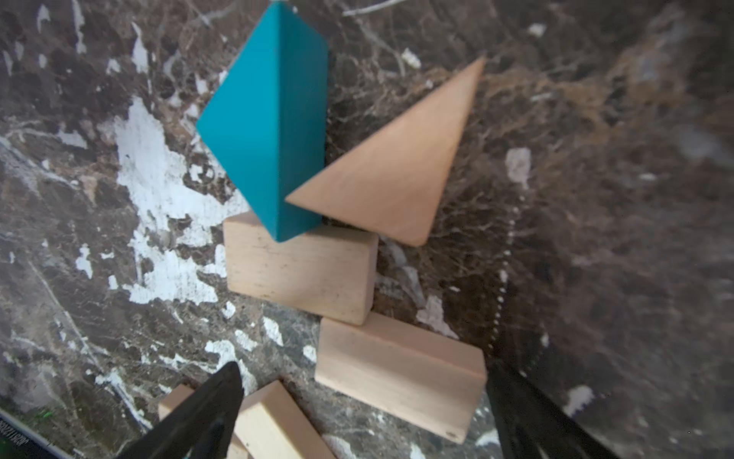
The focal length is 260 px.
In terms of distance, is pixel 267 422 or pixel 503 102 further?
pixel 267 422

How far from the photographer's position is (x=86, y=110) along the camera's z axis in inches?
4.99

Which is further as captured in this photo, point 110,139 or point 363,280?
point 110,139

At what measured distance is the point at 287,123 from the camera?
2.92 inches

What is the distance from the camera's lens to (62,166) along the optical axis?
0.142 meters

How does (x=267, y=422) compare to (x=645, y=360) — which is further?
(x=267, y=422)

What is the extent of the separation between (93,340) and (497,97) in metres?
0.269

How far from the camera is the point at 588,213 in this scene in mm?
77

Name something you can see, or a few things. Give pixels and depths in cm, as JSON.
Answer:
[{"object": "tan triangle", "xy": [392, 171], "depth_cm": 6.3}, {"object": "blue triangle", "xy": [271, 131], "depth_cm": 7.3}, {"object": "tan rectangle", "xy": [302, 271], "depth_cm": 9.6}]

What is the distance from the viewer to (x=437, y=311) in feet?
0.324

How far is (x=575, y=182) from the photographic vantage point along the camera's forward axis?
0.249 ft

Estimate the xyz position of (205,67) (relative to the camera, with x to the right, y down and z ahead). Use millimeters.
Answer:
(-63, -61, 102)

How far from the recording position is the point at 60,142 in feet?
0.452

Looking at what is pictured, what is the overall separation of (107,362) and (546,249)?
26.6 cm

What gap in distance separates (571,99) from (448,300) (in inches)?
2.71

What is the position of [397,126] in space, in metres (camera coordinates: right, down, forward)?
(0.008, -0.023, 0.061)

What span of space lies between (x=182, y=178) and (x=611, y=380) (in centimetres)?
18.4

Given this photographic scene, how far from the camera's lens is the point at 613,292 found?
0.262 feet
